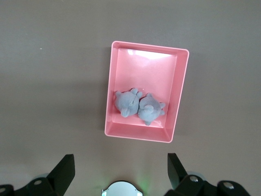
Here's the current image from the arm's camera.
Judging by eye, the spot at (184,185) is 3.9 inches from the camera.
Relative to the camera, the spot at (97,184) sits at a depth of 29.1 inches.
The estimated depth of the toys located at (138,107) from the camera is 23.4 inches.
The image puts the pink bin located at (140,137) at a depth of 22.7 inches.
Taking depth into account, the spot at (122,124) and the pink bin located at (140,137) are 4.2 inches apart.
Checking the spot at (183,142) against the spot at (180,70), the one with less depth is the spot at (180,70).
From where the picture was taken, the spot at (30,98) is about 25.1 inches away.
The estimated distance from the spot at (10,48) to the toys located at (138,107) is 21.0 inches.
